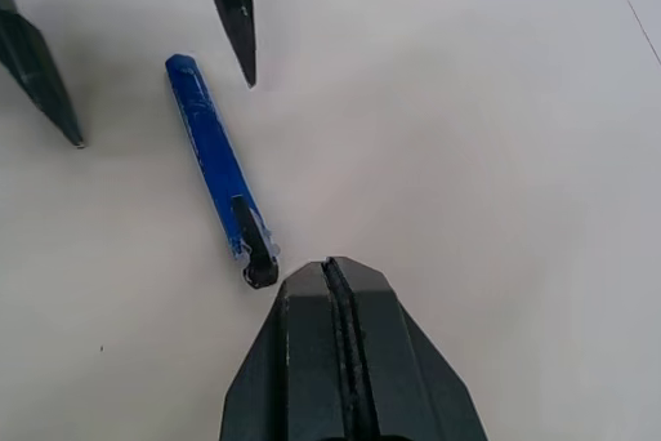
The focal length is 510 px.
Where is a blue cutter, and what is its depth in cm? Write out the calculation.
Pixel: (254, 249)
Edge pixels: (205, 177), (237, 163)
Apparent span = √((237 − 205)² + (177 − 163)²) = 35 px
Physical span ≈ 1.3 cm
Depth = focal length × physical span / apparent span = 510 × 1.3 / 35 = 18.9 cm
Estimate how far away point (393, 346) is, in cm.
6.7
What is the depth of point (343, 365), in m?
0.066
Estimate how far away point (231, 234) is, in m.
0.176
